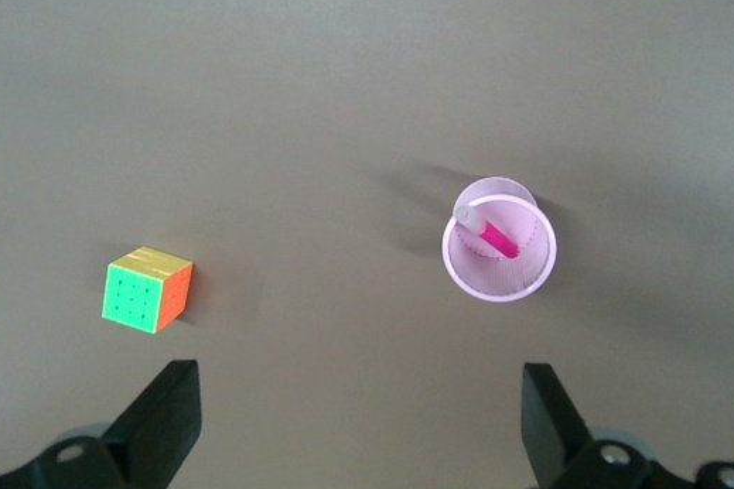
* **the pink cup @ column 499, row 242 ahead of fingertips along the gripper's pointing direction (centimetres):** 31.7
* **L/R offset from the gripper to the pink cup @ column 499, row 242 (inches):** 4.0 right
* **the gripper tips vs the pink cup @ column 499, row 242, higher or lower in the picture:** lower
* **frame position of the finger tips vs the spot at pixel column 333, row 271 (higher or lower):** lower
